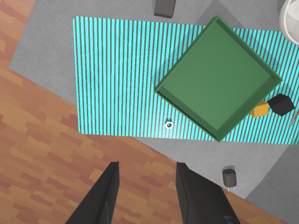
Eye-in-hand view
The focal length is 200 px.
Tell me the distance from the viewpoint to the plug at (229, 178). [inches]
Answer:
17.8 in.
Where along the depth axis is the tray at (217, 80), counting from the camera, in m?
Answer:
The camera is 0.399 m from the tray at (217, 80).
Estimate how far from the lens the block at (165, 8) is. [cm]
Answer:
Roughly 32.9 cm from the viewpoint.
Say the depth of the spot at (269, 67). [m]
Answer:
Roughly 0.366 m.
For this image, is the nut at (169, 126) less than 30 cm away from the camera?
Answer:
No
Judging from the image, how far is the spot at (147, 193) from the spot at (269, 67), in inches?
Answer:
That's roughly 44.1 in.
